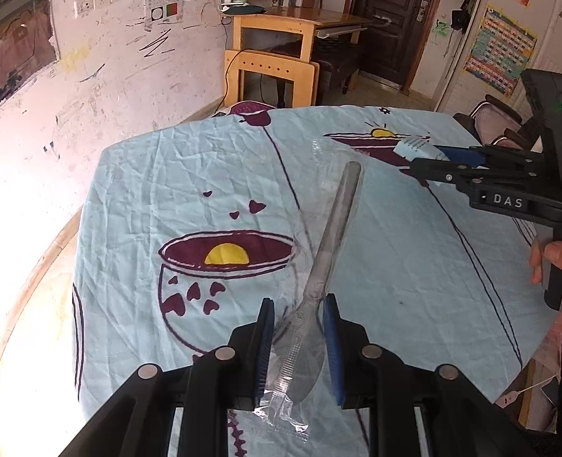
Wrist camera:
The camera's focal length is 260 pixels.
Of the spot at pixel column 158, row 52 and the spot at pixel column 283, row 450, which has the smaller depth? spot at pixel column 283, row 450
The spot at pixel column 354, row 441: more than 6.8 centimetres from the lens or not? yes
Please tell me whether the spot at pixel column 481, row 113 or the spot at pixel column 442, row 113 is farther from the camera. spot at pixel column 481, row 113
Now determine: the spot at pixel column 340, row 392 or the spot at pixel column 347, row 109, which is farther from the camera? spot at pixel column 347, row 109
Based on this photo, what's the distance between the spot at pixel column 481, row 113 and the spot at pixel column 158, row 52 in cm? 186.6
